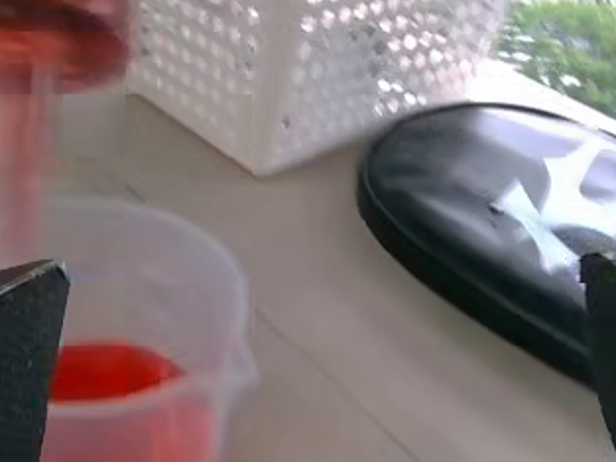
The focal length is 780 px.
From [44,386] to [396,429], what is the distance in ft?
0.79

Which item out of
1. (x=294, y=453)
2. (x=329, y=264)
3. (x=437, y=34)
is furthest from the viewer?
(x=437, y=34)

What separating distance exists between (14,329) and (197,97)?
405mm

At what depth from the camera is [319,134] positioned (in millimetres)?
488

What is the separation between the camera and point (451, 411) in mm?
329

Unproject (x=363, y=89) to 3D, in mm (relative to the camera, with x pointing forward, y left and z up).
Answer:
(493, -34, 89)

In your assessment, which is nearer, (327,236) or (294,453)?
(294,453)

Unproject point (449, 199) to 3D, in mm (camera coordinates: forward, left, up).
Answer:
(447, -79, 18)

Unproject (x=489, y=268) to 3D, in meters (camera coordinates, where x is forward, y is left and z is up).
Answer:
(0.395, -0.089, -0.019)

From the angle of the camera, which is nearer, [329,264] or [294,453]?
[294,453]

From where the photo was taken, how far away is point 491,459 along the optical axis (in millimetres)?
310

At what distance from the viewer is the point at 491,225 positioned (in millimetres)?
427

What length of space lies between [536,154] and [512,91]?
145mm

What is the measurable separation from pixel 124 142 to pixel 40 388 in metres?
0.40

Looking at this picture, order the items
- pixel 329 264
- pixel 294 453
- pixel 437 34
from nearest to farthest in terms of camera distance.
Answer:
1. pixel 294 453
2. pixel 329 264
3. pixel 437 34

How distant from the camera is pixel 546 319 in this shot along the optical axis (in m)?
0.37

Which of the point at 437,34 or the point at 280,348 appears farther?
the point at 437,34

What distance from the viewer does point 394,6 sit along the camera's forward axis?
1.507 feet

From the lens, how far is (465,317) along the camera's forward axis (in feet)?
1.28

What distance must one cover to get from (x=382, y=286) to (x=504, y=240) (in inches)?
2.74

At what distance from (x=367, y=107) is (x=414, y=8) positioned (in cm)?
6.9

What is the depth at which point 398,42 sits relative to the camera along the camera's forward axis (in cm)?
48.8

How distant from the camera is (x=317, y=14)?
41.2 cm
